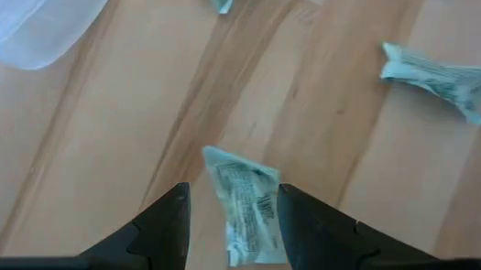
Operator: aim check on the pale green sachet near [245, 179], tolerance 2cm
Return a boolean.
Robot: True
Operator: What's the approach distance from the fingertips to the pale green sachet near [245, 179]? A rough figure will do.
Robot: 1in along the approach axis.
